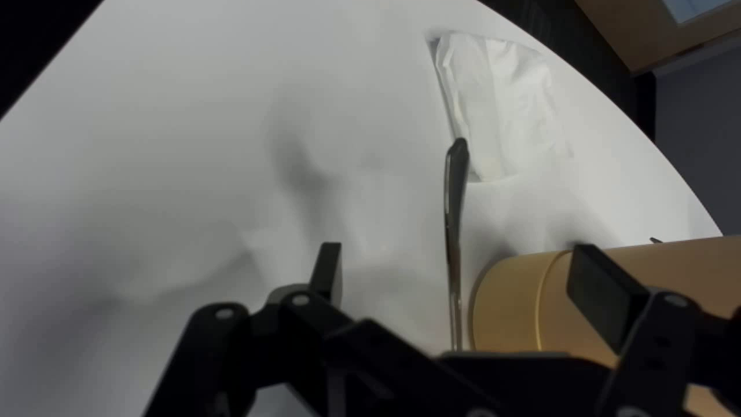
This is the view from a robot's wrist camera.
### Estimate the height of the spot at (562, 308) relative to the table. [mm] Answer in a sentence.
The spot at (562, 308) is 62 mm above the table.

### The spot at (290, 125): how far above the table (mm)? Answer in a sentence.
Measured up from the table, the spot at (290, 125) is at 0 mm.

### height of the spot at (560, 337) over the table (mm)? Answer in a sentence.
Measured up from the table, the spot at (560, 337) is at 60 mm.

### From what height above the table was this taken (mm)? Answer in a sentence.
The camera is 183 mm above the table.

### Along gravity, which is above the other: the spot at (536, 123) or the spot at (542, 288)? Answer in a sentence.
Of the spot at (536, 123) and the spot at (542, 288), the spot at (542, 288) is higher.

